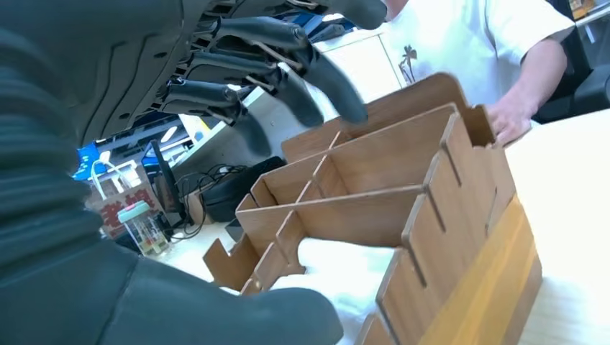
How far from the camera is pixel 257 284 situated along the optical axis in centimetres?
17.9
